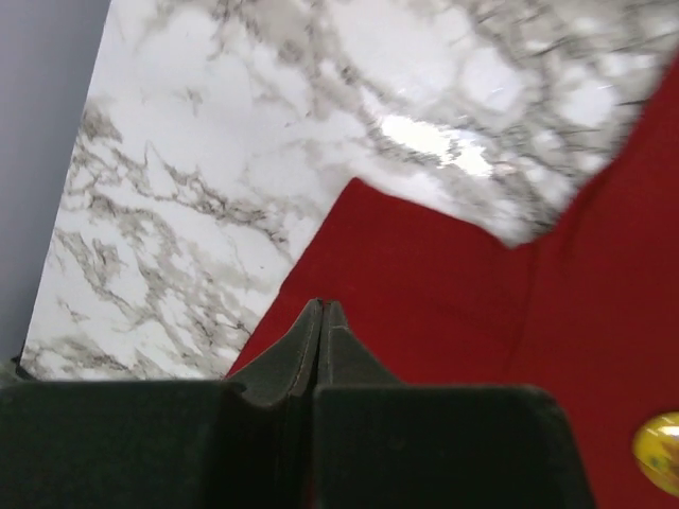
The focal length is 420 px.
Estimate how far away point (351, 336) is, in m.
0.108
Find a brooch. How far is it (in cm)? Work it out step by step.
Location: (660, 453)
Edges: (655, 416), (655, 486)
Span in the image = 486 − 416 = 70 px
Real span ≈ 3.5 cm
Depth = focal length × real span ÷ span in the image = 420 × 3.5 ÷ 70 = 21.0 cm
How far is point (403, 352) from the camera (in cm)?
23.5
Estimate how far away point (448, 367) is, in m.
0.228
